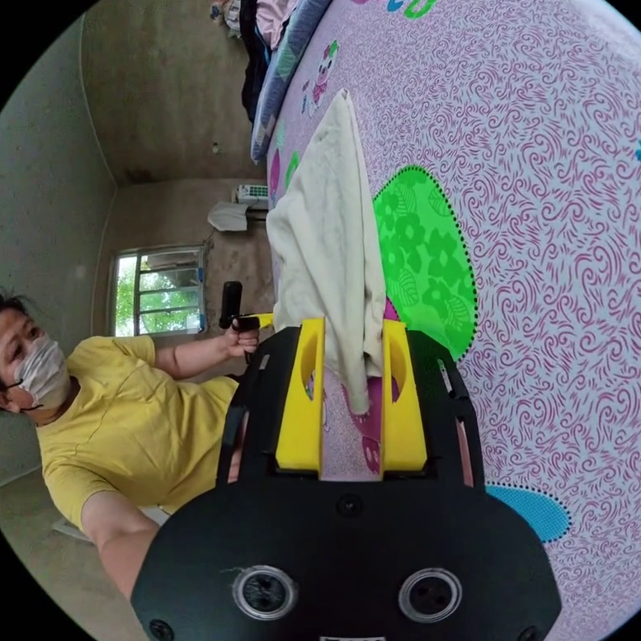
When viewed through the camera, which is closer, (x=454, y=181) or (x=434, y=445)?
(x=434, y=445)

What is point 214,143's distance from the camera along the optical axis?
2691 mm

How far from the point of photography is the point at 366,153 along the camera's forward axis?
0.20 metres

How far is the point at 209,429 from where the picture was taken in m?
0.55

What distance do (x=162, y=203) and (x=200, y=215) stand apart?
2.768 ft

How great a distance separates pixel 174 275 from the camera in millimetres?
3306

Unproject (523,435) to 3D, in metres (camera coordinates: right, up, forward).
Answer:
(0.106, -0.061, 0.084)

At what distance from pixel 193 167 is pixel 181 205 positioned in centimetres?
65.6

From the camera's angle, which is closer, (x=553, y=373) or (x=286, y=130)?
(x=553, y=373)

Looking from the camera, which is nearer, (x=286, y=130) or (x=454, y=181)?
(x=454, y=181)

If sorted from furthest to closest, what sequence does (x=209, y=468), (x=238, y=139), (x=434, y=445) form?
(x=238, y=139) → (x=209, y=468) → (x=434, y=445)

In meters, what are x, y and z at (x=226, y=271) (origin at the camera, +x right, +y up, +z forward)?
(-1.427, 0.728, 3.355)

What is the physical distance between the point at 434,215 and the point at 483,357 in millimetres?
96

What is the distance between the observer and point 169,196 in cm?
328.6

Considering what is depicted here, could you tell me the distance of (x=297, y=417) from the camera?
73 millimetres

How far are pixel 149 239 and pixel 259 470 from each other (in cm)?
438.4

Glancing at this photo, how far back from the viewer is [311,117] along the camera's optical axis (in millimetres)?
340

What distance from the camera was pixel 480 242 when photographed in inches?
4.09

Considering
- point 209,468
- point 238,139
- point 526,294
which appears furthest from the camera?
point 238,139

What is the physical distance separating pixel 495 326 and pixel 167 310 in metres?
4.04

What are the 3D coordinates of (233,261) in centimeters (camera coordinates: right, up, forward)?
(-134.3, 89.7, 338.8)

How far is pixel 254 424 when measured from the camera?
0.07 m

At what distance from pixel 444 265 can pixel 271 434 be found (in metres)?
0.14
